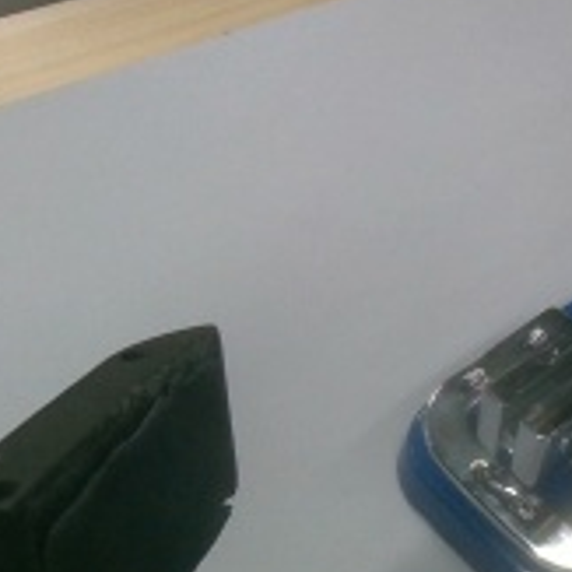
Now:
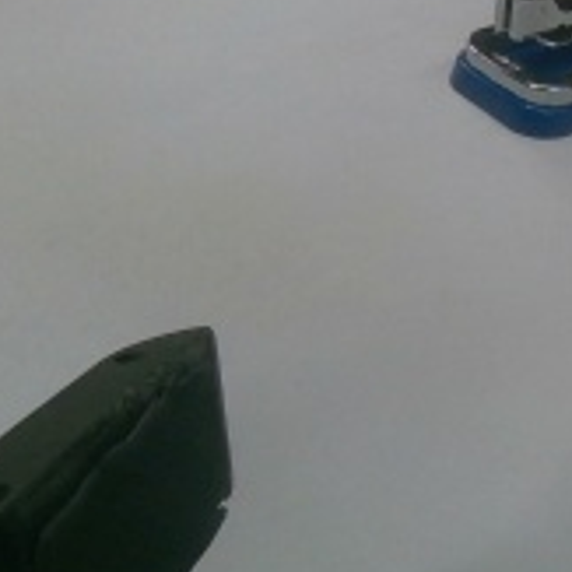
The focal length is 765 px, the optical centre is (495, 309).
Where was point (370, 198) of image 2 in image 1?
out of view
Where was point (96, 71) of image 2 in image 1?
out of view
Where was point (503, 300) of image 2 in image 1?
out of view
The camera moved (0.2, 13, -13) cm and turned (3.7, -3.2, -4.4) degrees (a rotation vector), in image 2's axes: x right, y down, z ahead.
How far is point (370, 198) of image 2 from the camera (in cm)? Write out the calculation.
Match in image 1: out of view, so can't triangulate
Depth by eye ≈ 23.3 cm
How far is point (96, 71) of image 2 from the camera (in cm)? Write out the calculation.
Match in image 1: out of view, so can't triangulate
Depth by eye ≈ 27.3 cm
